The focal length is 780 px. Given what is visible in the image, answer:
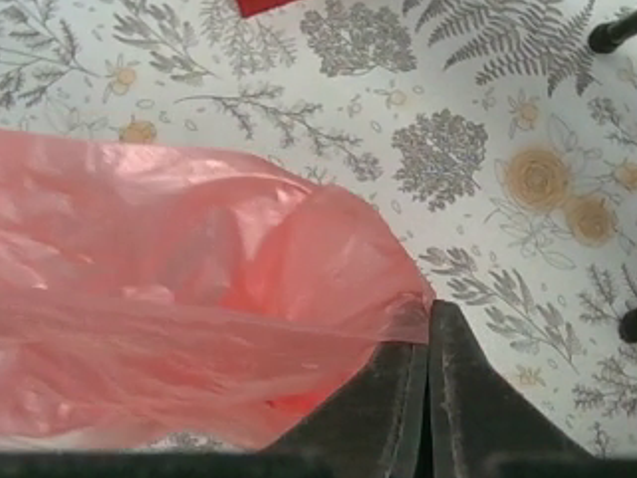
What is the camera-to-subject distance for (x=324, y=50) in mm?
484

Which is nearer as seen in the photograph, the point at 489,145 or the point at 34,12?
the point at 489,145

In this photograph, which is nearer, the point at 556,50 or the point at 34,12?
the point at 556,50

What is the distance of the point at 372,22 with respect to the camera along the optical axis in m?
0.49

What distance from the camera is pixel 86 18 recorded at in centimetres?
50.0

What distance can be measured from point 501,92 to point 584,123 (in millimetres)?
55

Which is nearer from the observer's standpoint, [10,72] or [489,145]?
[489,145]

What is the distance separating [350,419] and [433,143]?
0.39 metres

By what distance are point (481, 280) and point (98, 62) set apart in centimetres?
26.6

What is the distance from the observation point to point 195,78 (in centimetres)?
48.7

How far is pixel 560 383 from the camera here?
1.419 feet

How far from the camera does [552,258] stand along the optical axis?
0.45 metres

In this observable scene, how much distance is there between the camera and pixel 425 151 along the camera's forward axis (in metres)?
0.47

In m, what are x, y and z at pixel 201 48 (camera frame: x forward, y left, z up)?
(0.490, 0.070, 0.117)

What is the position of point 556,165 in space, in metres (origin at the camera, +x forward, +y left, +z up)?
(0.458, -0.144, 0.045)

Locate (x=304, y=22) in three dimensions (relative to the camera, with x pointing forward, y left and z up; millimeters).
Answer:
(489, 8, 135)

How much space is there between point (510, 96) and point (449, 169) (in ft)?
0.20

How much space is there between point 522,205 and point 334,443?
39.2cm

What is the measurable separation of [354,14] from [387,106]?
0.211 ft

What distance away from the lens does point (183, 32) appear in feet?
1.62

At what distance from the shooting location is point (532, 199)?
17.91 inches
